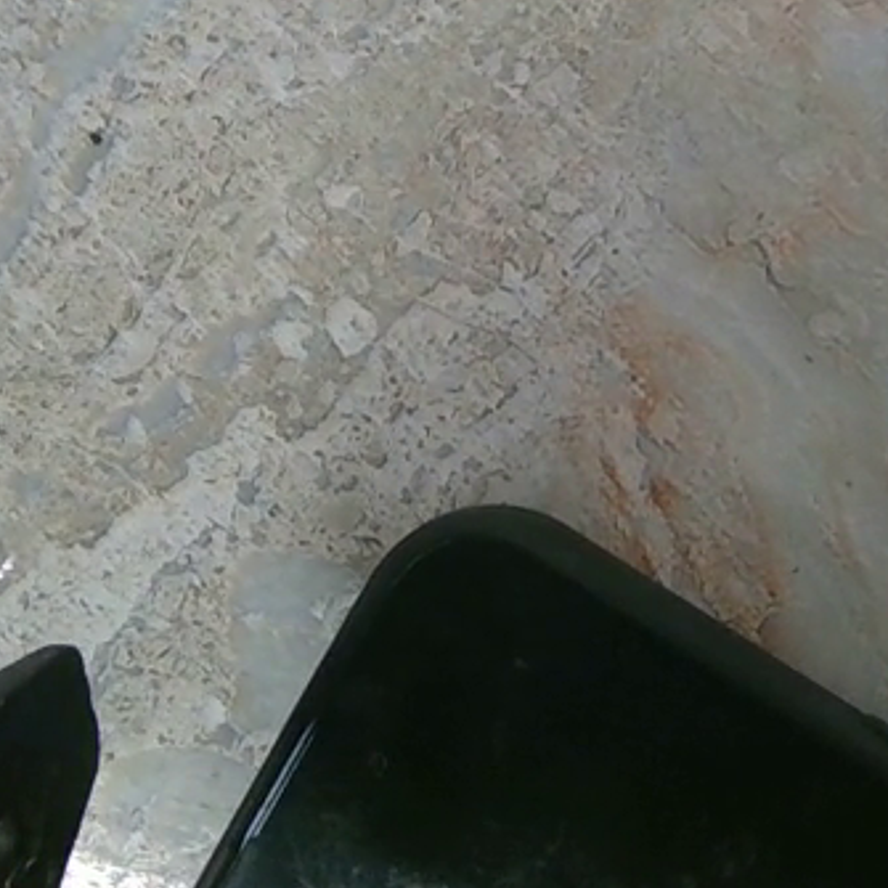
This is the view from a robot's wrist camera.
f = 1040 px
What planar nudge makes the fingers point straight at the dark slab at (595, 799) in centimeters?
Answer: Correction is 0.0 centimetres to the left and 1.1 centimetres down.
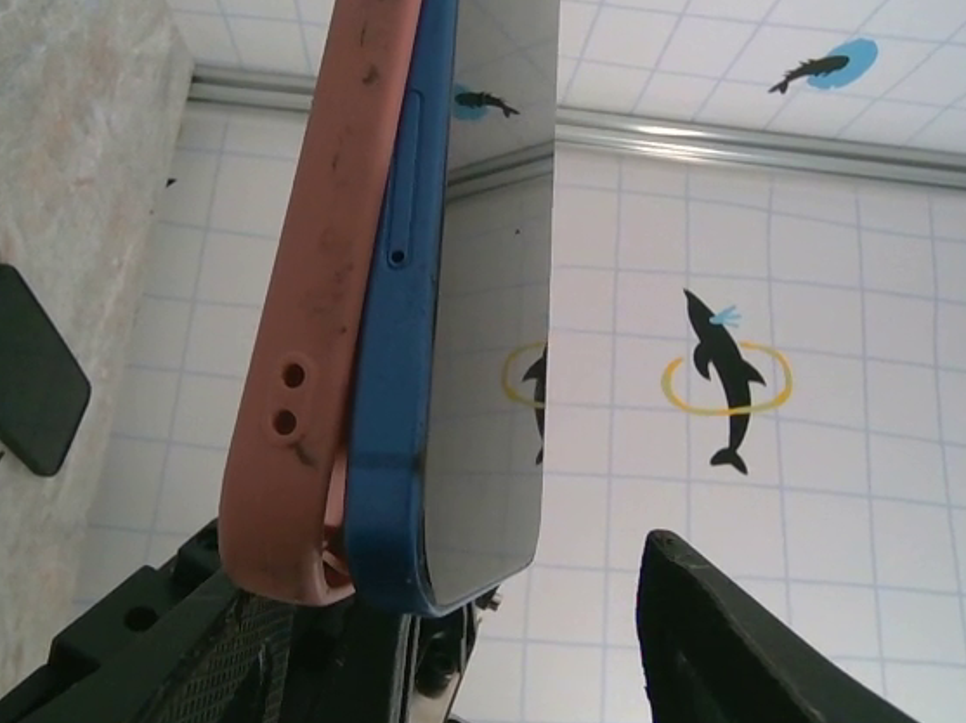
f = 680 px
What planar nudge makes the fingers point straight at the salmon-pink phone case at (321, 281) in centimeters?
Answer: Correction is 1.5 centimetres to the left and 4.7 centimetres up.
